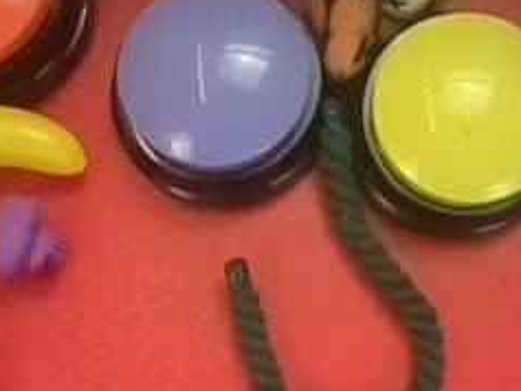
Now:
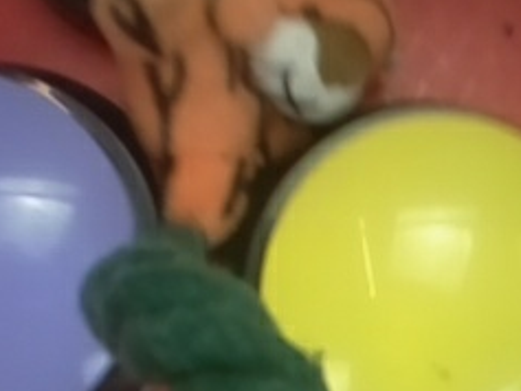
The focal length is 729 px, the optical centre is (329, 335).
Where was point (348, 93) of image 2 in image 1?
[423, 0]
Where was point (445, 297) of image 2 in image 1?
[468, 103]
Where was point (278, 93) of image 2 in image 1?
out of view
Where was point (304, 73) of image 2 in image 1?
out of view
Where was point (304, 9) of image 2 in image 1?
out of view
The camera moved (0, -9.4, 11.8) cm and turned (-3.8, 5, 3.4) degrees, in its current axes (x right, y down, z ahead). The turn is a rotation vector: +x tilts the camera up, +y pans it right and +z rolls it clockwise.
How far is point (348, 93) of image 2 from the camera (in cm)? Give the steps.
In image 1: (423, 0)
Lens distortion: too large to triangulate
Depth by eye ≈ 13.3 cm
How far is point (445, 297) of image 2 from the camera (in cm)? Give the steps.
In image 1: (468, 103)
Lens distortion: small
Corrected for the turn = (468, 103) rotated by (3.8, -5, -3.4) degrees = (390, 46)
Disparity in y = 46 - 297 = -251 px
Pixels from centre = 46 - 335 = -289 px
Depth = (focal length · move down - pixels from centre · move ahead) / disparity = (729 · (-9.4) - (-289) · 11.8) / (-251) = (-6852.6 - (-3410.2)) / (-251) = -3442.4 / (-251) = 13.7 cm
